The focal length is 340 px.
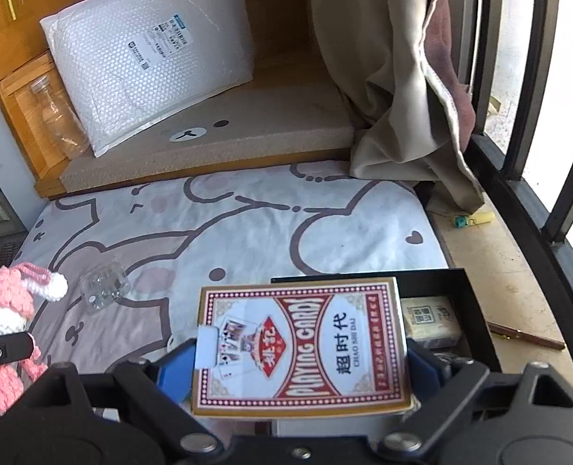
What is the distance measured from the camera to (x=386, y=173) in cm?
52.9

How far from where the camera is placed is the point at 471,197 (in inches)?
19.59

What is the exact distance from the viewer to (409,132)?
1.468ft

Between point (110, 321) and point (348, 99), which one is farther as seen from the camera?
point (348, 99)

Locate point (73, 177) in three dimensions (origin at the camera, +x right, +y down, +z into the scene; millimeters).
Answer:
(-408, -112, 571)

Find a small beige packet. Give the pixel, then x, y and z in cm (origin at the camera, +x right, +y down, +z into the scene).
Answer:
[431,316], at (14.8, 8.5, 32.4)

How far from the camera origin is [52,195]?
0.599 metres

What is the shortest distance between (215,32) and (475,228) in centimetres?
64.3

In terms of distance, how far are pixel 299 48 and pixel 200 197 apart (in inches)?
25.22

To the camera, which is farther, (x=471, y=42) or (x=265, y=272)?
(x=471, y=42)

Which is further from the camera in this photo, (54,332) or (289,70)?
(289,70)

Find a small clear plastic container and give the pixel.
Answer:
(102, 286)

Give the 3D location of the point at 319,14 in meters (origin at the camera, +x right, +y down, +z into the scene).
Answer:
(0.062, -0.446, 0.605)

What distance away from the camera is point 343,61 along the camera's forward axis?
617 mm

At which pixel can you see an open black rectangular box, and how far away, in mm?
(473, 307), 292 mm

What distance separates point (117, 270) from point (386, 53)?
0.515 metres

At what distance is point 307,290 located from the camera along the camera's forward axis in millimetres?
132

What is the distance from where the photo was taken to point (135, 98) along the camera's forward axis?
0.596 meters

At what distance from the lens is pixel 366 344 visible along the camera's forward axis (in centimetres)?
11.6

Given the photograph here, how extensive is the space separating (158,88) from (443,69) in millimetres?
516
